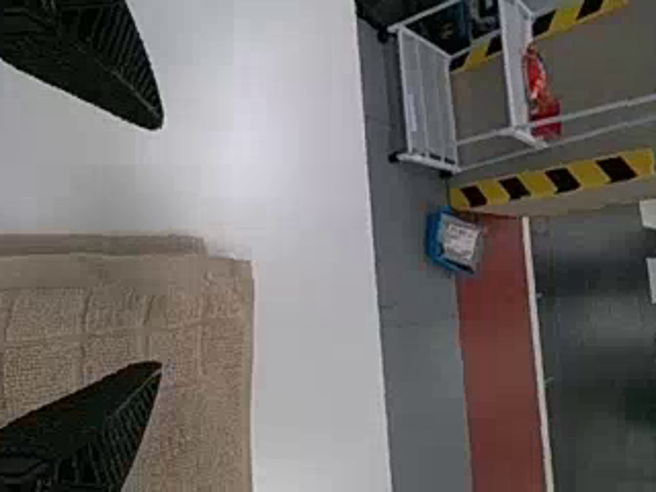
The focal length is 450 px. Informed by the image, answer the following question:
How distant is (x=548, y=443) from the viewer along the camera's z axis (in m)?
2.58

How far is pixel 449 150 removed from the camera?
6.287 ft

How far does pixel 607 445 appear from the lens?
3.37m

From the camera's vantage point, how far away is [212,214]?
27.1 cm

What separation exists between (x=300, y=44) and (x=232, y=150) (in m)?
0.11

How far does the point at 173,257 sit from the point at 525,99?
1602 millimetres

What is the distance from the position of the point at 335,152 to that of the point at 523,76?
58.09 inches

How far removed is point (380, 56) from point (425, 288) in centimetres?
96.4

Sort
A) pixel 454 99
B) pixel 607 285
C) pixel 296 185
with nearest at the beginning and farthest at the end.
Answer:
1. pixel 296 185
2. pixel 454 99
3. pixel 607 285

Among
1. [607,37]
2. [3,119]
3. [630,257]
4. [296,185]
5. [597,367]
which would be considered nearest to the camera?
[3,119]

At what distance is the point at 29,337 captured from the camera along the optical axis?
0.20m

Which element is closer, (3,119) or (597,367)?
(3,119)

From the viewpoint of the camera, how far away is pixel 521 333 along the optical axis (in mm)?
2475

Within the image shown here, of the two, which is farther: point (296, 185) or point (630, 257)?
point (630, 257)

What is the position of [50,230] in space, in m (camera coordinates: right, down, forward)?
(-0.131, -0.007, 0.212)

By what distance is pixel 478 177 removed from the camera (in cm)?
190.6

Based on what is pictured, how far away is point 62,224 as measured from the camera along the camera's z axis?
216 mm

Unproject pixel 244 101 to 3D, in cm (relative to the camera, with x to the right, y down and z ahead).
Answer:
(-5.5, -9.6, 29.5)

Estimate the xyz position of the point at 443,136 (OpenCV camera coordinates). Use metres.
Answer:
(0.502, -0.474, 1.903)

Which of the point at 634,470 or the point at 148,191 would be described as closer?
the point at 148,191

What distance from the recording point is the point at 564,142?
5.174 ft

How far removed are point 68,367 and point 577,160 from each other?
5.943 feet

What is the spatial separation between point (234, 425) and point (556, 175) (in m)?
1.76
